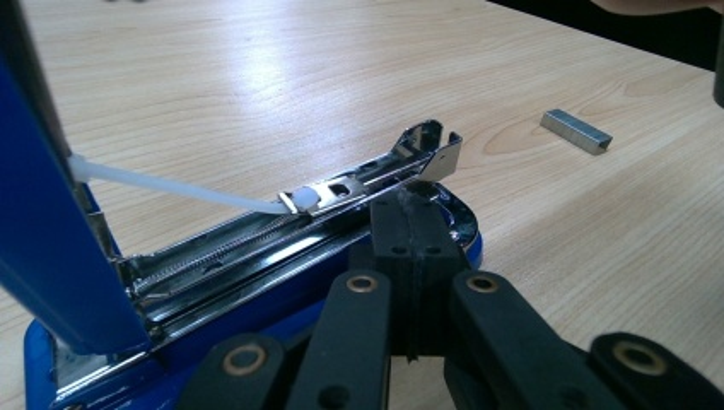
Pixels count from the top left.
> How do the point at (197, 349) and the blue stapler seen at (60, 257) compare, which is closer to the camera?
the blue stapler seen at (60, 257)
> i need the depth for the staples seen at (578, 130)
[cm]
19.8 cm
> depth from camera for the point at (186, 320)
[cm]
8.8 cm
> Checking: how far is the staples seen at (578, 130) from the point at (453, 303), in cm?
17.3 cm
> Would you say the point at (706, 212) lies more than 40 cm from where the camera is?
no
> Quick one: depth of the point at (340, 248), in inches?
3.6 in
